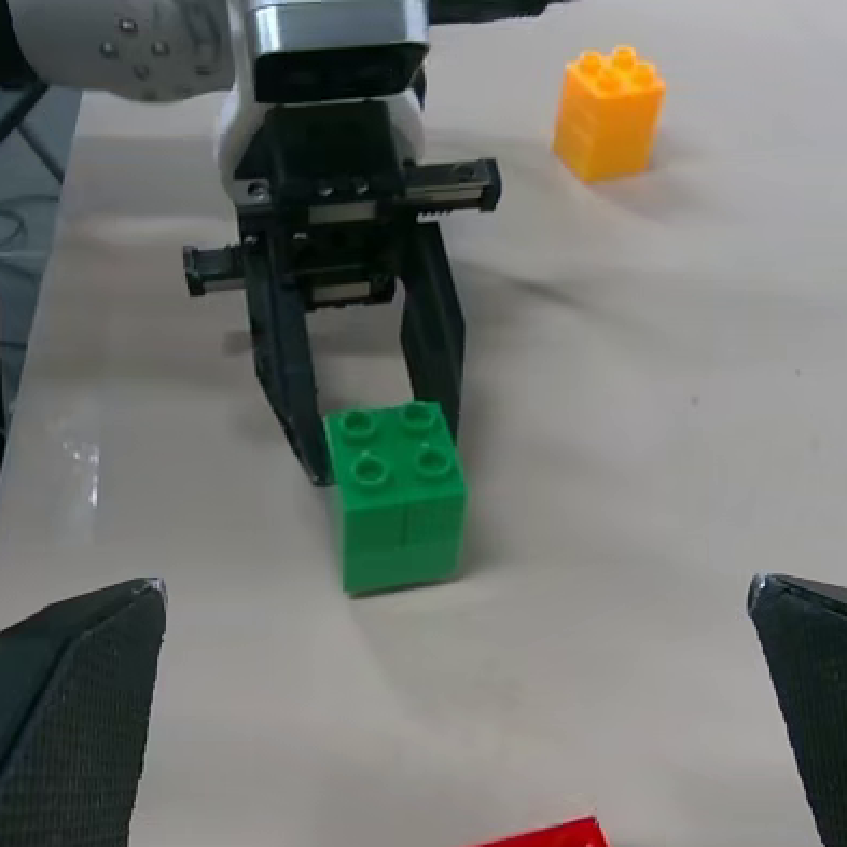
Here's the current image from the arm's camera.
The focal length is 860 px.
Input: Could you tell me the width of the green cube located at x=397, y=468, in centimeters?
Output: 3.0
